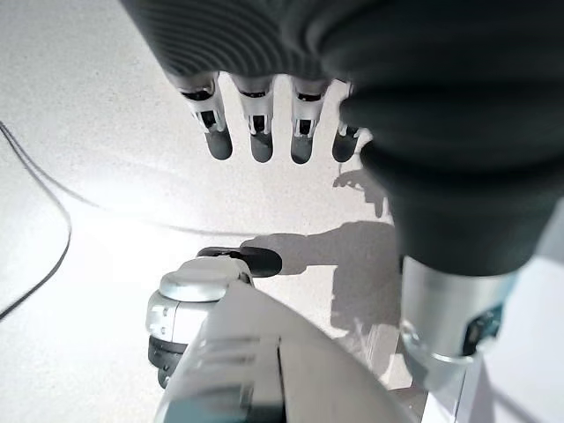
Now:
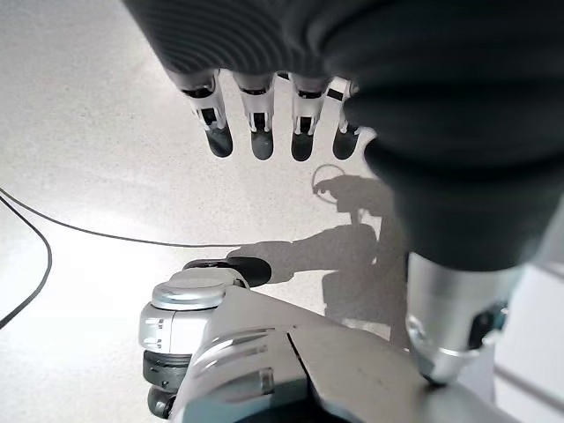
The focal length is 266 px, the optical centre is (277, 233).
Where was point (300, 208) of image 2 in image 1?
[316, 202]
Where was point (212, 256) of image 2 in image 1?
[226, 243]
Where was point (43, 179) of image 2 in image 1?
[72, 160]
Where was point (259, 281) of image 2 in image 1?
[270, 272]
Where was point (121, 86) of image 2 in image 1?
[148, 72]
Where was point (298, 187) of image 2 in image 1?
[315, 181]
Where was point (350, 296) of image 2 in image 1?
[360, 294]
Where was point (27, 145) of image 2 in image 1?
[59, 127]
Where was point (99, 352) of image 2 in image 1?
[116, 326]
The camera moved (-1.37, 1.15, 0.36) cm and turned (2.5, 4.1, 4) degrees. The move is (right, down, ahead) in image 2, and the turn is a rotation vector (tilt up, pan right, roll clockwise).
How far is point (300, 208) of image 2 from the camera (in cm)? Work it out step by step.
Match in image 1: (316, 202)
Lens distortion: small
Without the rotation = (316, 202) rotated by (-2.5, -4.1, -4) degrees = (295, 212)
Disparity in x = 295 - 300 = -5 px, too small to triangulate
Depth by eye ≈ 71.7 cm
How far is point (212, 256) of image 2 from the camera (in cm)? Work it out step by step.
Match in image 1: (226, 243)
Lens distortion: small
Without the rotation = (226, 243) rotated by (-2.5, -4.1, -4) degrees = (207, 259)
Disparity in x = 207 - 212 = -5 px, too small to triangulate
Depth by eye ≈ 64.2 cm
